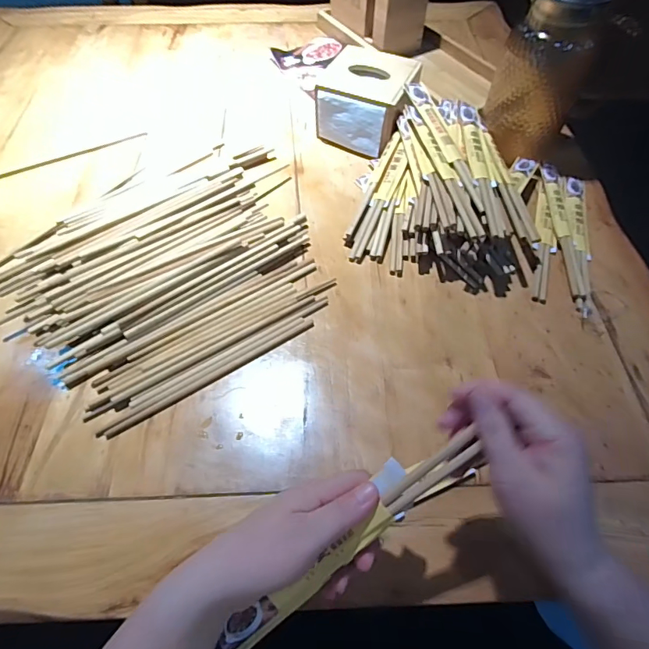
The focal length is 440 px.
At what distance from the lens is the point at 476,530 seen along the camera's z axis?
38.5 cm

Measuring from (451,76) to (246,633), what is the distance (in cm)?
87.1

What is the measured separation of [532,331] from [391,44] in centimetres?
61.0

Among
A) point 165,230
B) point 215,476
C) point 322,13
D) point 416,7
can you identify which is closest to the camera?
point 215,476

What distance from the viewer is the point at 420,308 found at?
0.518 m

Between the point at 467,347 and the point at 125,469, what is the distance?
369 mm

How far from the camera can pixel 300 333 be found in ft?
1.626

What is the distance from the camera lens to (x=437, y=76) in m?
0.804

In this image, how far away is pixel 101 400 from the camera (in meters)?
0.440

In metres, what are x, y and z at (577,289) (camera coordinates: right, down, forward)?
(0.301, -0.041, 0.526)

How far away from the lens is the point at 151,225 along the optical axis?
0.535 m

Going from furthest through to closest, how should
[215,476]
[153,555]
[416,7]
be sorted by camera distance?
[416,7] > [215,476] > [153,555]

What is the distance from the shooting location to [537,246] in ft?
1.845

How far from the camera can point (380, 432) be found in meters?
0.431

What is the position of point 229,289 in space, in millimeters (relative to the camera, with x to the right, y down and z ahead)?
(-110, -41, 512)

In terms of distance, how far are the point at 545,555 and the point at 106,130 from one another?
0.790 meters

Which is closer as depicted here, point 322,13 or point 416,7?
point 416,7

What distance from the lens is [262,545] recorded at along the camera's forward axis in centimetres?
26.8

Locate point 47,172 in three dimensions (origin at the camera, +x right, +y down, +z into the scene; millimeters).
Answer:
(-410, -226, 653)

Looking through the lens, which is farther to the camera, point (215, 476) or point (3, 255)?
point (3, 255)

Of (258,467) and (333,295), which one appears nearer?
(258,467)

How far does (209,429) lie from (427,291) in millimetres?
295

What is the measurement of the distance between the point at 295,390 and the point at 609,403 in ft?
1.052
